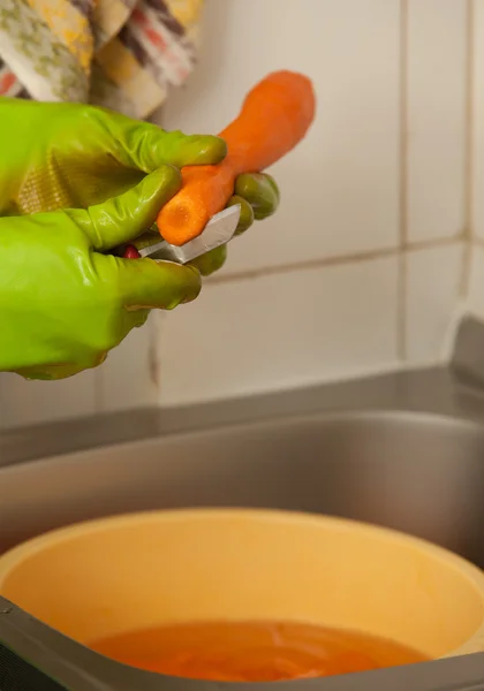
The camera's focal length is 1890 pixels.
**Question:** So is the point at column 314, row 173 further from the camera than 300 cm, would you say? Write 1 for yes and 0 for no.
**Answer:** 0

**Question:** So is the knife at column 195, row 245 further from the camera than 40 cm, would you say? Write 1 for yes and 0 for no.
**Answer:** 1

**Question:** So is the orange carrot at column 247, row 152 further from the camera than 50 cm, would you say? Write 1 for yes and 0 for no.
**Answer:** 1

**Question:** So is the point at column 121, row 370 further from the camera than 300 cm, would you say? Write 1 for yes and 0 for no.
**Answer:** 0

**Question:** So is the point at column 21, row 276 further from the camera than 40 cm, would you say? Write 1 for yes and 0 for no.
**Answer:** 1

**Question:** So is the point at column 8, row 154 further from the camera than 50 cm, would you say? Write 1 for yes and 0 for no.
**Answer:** 1

